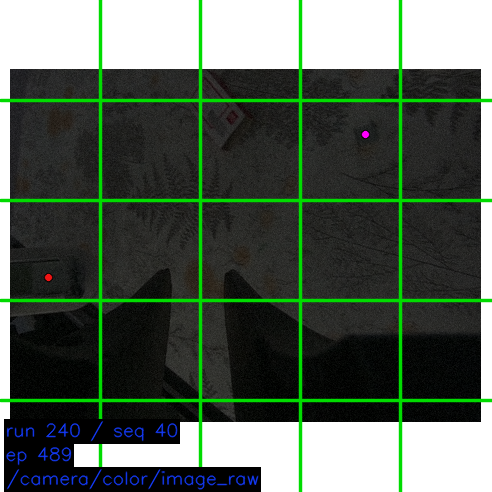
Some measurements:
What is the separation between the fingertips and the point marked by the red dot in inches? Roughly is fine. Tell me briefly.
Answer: 2 inches.
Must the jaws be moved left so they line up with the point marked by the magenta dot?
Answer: No
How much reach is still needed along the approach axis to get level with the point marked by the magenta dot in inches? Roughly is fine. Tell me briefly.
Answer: Still 5 inches.
